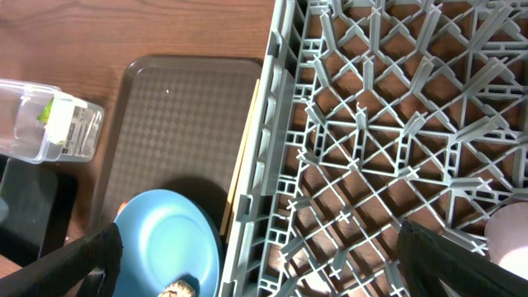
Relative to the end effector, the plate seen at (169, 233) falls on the left.
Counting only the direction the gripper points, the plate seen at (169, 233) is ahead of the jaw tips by 257mm.
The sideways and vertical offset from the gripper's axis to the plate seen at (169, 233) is 148mm left and 231mm down.
